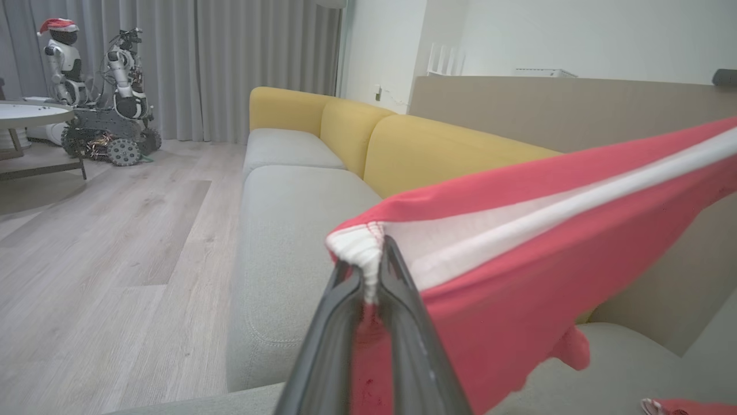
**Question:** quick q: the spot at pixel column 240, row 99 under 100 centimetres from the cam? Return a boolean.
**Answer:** false

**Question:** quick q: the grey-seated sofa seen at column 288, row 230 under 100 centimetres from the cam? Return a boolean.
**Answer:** true

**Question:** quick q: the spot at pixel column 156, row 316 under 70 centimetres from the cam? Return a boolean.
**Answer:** false

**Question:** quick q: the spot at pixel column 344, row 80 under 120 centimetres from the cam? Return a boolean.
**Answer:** false

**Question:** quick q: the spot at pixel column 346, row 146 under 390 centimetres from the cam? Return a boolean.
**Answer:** true

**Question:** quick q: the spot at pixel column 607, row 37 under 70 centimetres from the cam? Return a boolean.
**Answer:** false

